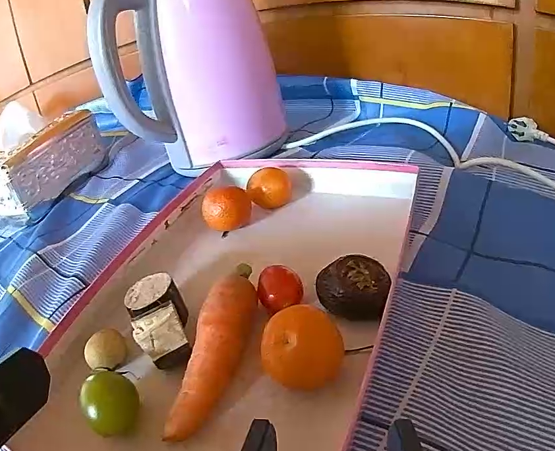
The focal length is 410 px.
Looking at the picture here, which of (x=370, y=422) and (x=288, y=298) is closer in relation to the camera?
(x=370, y=422)

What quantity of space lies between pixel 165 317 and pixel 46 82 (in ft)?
3.285

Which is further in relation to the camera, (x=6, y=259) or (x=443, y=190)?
(x=6, y=259)

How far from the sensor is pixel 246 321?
211 mm

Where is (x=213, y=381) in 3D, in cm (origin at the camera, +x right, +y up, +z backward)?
(-3.3, -7.4, -18.4)

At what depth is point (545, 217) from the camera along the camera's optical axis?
27.5 cm

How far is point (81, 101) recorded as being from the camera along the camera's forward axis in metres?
0.873

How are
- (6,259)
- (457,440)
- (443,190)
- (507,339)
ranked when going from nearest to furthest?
(457,440), (507,339), (443,190), (6,259)

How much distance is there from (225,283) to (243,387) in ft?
0.194

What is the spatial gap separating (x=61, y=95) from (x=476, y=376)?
3.490 feet

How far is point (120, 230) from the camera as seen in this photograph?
37.0 centimetres

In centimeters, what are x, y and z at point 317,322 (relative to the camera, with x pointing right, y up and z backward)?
(1.8, -4.4, -18.2)

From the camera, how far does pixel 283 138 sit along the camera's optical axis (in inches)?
17.73

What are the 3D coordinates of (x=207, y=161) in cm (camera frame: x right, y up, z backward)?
(-7.3, 6.9, -42.3)

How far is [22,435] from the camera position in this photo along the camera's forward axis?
0.187m

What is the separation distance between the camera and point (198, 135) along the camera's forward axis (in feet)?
1.343

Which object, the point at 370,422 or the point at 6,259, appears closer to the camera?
the point at 370,422

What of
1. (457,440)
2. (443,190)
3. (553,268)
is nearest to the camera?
(457,440)

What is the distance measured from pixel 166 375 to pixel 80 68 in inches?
33.54

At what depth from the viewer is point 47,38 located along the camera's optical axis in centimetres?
81.1

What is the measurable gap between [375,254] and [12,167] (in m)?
0.463

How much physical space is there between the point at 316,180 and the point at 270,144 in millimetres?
111

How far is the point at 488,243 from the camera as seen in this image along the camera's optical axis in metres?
0.267
